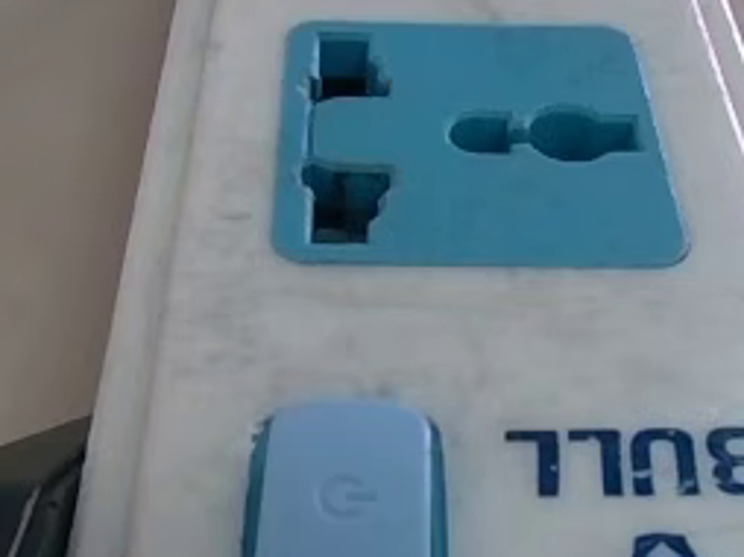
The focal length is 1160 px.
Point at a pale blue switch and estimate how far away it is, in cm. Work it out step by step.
Pixel: (341, 537)
Endpoints: (241, 540), (446, 540)
Apparent span = 446 - 241 = 205 px
Physical span ~ 1.3 cm
Depth = focal length * physical span / apparent span = 1160 * 1.3 / 205 = 7.4 cm
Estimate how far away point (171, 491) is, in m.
0.077
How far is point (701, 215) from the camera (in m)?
0.095
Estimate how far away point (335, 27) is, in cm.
11.4
